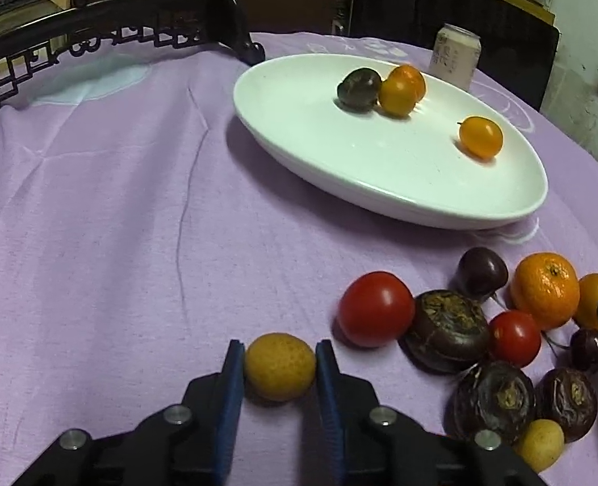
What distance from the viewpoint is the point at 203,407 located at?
0.273ft

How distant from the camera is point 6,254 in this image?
143mm

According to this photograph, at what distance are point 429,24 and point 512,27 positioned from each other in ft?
3.569

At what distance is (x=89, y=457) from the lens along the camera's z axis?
0.058 m

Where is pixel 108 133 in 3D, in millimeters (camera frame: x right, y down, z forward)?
(-154, -92, 245)

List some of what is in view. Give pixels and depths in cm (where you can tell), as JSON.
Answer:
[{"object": "white oval plate", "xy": [398, 184]}, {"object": "small yellow fruit", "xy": [280, 367], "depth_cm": 10.8}, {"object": "red tomato", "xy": [376, 308], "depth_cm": 13.0}]

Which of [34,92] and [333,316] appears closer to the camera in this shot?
[333,316]

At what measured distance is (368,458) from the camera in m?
0.067

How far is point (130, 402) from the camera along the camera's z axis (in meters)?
0.112

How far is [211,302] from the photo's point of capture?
15.0 centimetres

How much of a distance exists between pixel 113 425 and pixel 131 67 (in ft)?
1.309

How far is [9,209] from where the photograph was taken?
0.535 ft

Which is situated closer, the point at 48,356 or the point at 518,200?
the point at 48,356

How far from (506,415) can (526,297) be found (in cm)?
7.2

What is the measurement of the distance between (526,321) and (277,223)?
0.138 meters

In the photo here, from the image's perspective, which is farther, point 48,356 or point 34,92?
point 34,92

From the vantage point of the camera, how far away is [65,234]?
163 millimetres

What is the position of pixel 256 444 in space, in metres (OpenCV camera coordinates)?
(-0.014, 0.073, 0.111)
